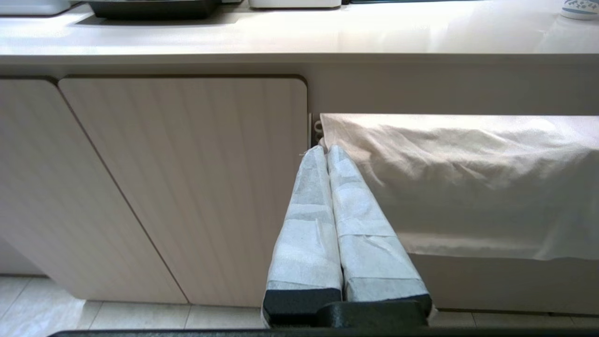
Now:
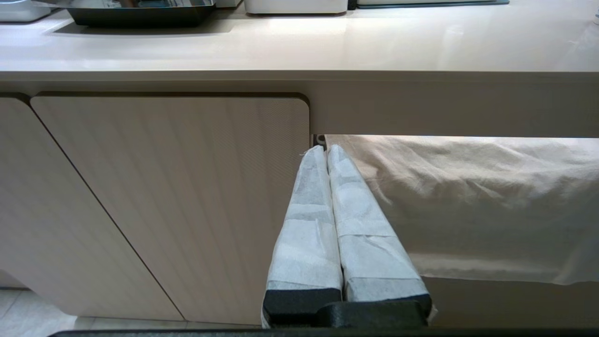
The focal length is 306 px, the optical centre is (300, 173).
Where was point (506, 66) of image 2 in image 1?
[479, 49]
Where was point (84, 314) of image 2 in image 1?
[93, 298]
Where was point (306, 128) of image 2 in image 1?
[305, 107]
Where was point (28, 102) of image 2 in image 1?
[56, 84]
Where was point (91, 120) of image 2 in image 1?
[111, 101]
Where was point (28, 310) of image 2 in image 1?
[38, 295]
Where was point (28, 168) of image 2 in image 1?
[50, 148]
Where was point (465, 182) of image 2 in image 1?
[452, 165]
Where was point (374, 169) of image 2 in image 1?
[368, 153]
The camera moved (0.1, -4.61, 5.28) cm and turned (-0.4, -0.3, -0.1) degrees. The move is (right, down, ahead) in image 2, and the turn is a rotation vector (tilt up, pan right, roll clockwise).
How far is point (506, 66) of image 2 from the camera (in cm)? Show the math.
Same point in image 1: (479, 49)
Lens distortion: small
With the camera's turn undone = (479, 49) rotated by (0.4, 0.3, 0.1) degrees = (482, 46)
Disparity in x = 482 - 506 = -24 px
Pixels from centre = 482 - 300 = 182 px
Depth = (focal length · move right - pixels from centre · move ahead) / disparity = (306 · 0.1 - 182 · 5.28) / (-24) = (30.6 - 960.96) / (-24) = -930.36 / (-24) = 38.8 cm
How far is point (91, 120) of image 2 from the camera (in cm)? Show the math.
Same point in image 1: (111, 101)
Lens distortion: small
With the camera's turn undone = (111, 101) rotated by (0.4, 0.3, 0.1) degrees = (113, 99)
Disparity in x = 113 - 91 = 22 px
Pixels from centre = 113 - 300 = -187 px
Depth = (focal length · move right - pixels from centre · move ahead) / disparity = (306 · 0.1 - (-187) · 5.28) / 22 = (30.6 - (-987.36)) / 22 = 1017.96 / 22 = 46.3 cm
